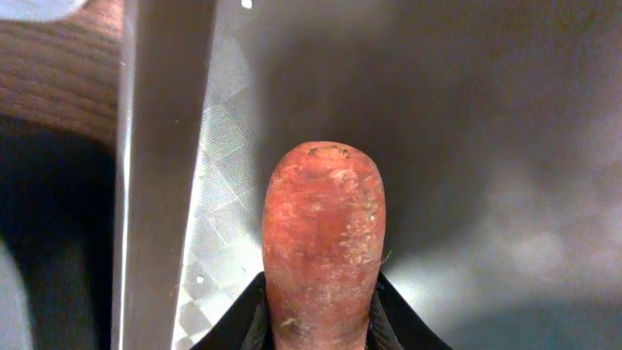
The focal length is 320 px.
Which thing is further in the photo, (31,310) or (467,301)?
(467,301)

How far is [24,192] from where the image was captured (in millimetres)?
65

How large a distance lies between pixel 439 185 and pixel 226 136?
0.060m

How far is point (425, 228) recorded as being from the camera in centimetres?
9.1

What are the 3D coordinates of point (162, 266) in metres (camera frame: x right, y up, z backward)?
(-0.049, -0.029, -0.101)

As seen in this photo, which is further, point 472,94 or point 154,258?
point 154,258

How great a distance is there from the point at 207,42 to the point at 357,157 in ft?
0.153

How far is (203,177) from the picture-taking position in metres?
0.091

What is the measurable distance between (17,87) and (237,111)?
0.210 ft

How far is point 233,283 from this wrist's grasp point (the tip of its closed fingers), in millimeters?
27

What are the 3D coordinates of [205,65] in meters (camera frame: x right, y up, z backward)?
(-0.027, 0.028, -0.080)

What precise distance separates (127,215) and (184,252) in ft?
0.078

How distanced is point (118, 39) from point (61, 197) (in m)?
0.042

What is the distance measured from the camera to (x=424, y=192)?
0.087 meters

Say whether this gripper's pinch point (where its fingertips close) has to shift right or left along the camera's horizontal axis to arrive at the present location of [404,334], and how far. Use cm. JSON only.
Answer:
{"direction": "right", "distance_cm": 1.8}

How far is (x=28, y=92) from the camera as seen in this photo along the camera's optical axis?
88 mm

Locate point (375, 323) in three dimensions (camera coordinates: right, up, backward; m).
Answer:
(0.013, -0.031, -0.066)

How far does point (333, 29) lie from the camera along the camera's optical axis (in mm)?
75

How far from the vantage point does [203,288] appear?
0.106m

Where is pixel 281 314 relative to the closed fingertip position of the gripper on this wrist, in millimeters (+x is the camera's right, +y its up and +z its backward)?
(-7, 0, 18)

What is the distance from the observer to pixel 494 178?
83 millimetres

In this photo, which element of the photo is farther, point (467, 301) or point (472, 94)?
point (467, 301)

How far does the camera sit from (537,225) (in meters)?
0.087

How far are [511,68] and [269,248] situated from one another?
7.2 centimetres
